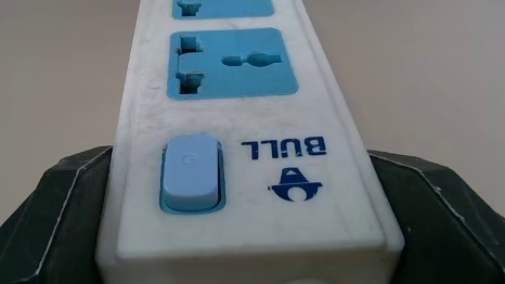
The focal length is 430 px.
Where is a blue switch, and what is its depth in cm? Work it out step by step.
Pixel: (191, 173)
Opposite edges: (162, 173), (221, 173)
Size in the image = 221 − 162 = 59 px
True size ≈ 1.1 cm
Distance from the camera = focal length × true size / size in the image = 430 × 1.1 / 59 = 8.0 cm
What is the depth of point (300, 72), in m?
0.106
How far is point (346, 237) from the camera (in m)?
0.071
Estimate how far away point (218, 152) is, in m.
0.083
